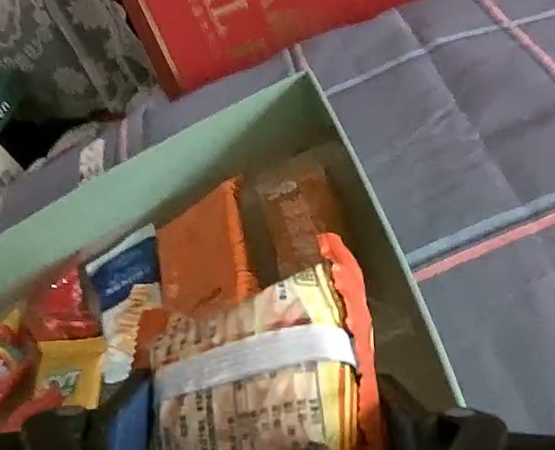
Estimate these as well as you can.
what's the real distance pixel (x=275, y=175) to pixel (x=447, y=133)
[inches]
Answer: 4.1 inches
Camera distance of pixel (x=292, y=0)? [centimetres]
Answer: 49.8 centimetres
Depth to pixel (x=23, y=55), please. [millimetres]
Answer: 953 millimetres
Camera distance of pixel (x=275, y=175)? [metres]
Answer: 0.316 metres
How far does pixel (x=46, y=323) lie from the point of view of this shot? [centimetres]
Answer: 32.4 centimetres
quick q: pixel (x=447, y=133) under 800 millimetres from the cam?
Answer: yes
